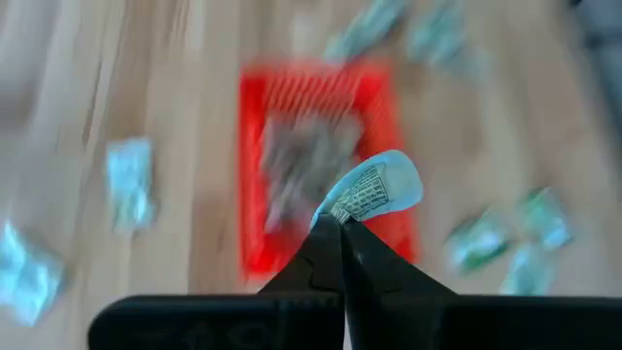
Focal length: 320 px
Fingertips: closer than 30 centimetres to the red basket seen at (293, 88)? Reply YES or NO.
YES.
